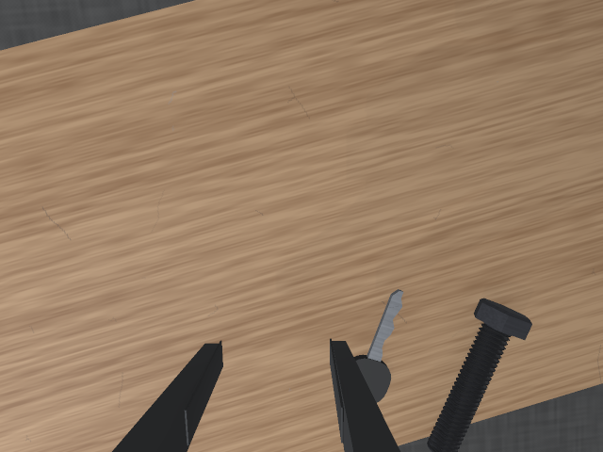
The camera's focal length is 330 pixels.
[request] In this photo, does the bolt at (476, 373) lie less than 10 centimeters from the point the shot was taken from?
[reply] no
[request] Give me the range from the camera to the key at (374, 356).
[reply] around 14.6 centimeters
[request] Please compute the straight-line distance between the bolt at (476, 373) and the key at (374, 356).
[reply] around 4.2 centimeters
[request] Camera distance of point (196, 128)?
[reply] around 13.1 centimeters
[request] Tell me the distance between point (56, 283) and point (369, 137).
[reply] around 14.0 centimeters
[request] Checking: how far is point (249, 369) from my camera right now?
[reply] around 14.5 centimeters
